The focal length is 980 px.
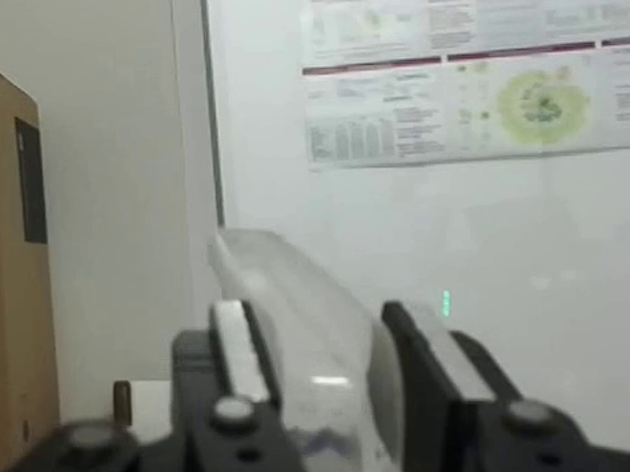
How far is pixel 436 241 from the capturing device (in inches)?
72.35

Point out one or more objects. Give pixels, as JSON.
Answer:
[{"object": "see-through cup", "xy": [304, 342]}]

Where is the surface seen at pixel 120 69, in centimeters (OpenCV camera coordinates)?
(-22.9, -19.8, 114.0)

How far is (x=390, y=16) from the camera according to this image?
182.2cm

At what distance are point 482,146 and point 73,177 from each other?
3.014 feet

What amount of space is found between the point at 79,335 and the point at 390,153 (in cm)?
84.5

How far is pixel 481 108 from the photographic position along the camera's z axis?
72.55 inches

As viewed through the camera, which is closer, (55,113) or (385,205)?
(55,113)

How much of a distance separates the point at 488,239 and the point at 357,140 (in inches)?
11.63

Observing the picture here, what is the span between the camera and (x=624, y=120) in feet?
6.14

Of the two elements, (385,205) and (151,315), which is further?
(385,205)

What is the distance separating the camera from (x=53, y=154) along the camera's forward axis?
1.13 m

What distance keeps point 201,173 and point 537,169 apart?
0.88 metres

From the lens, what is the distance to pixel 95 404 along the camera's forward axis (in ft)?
3.76

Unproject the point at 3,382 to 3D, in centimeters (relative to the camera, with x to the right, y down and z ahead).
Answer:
(-31.5, 14.9, 95.4)

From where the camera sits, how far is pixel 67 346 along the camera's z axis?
113.5cm

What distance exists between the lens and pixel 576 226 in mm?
1868

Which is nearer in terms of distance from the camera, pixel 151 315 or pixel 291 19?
pixel 151 315
